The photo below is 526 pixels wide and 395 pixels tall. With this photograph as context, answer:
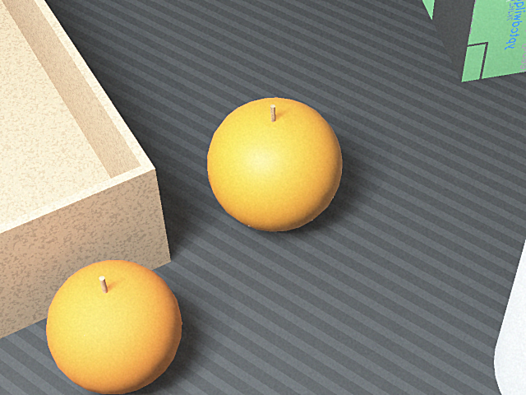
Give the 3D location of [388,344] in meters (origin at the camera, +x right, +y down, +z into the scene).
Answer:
(0.063, 0.074, 0.495)

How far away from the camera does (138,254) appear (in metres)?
0.52

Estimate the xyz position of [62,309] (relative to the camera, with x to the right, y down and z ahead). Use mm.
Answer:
(-92, 51, 451)

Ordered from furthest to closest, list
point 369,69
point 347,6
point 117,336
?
point 347,6 → point 369,69 → point 117,336

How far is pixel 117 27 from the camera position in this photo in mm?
660

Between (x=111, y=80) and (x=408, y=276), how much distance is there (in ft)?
0.77

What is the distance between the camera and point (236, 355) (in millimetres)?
493

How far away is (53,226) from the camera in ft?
1.53

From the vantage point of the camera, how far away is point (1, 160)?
0.58 meters

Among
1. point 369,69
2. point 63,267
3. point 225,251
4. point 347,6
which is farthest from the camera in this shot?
point 347,6

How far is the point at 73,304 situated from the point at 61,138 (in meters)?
0.17

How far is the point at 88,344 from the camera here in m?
0.44

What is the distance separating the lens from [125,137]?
0.49 metres

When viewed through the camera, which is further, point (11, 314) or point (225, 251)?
point (225, 251)

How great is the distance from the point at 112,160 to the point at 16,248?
0.10m

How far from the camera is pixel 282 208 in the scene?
1.653 feet

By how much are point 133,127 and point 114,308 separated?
180 millimetres

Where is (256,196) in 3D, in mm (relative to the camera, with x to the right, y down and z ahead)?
(-4, -1, 501)

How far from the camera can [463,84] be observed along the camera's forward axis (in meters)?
0.61

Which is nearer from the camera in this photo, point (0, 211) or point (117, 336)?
point (117, 336)

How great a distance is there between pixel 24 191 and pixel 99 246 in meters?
0.09

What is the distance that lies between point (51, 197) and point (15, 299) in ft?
0.29
